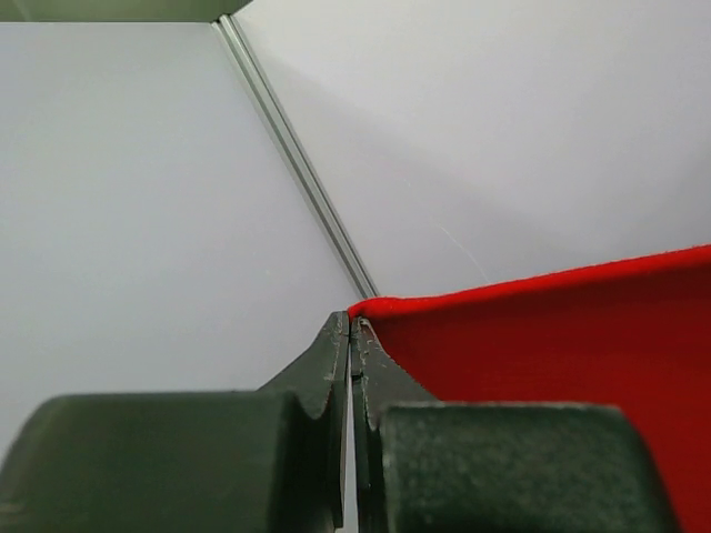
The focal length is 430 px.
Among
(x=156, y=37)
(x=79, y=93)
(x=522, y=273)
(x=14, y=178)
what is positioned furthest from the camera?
(x=522, y=273)

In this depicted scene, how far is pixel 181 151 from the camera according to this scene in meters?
0.609

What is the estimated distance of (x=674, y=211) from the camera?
0.662 m

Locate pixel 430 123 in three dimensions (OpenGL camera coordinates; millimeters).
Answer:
(116, 232, -684)

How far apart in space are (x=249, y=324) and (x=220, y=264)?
9.4cm

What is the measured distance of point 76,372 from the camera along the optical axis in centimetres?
45.1

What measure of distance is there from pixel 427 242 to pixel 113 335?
50.9cm

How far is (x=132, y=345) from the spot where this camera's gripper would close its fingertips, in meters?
0.438

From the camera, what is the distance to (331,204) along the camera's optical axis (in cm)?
78.3

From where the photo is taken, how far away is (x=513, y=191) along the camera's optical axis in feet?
2.308

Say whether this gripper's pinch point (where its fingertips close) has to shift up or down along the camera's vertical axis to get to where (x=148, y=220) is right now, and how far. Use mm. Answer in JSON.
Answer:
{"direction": "up", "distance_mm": 83}

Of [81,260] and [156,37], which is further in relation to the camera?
[156,37]

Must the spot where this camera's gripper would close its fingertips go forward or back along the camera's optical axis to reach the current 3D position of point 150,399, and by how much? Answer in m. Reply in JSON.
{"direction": "back", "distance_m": 0.116}

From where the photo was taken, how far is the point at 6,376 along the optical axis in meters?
0.410

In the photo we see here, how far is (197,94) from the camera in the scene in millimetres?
651

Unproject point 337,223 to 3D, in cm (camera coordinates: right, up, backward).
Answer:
(-3.6, 8.4, -77.9)

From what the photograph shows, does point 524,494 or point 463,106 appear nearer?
point 524,494

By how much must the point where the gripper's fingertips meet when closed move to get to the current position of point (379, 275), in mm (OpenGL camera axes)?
(44, 9, -678)

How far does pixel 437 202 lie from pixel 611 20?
34.3 cm

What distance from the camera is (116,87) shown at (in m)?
0.562

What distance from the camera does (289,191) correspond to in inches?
29.12

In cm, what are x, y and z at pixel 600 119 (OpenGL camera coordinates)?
(35.7, 22.2, -62.9)

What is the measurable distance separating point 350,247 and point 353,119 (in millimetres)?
223

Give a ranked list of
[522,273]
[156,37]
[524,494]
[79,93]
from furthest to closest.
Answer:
1. [522,273]
2. [156,37]
3. [79,93]
4. [524,494]

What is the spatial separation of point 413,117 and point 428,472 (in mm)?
709

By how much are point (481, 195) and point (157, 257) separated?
503 mm
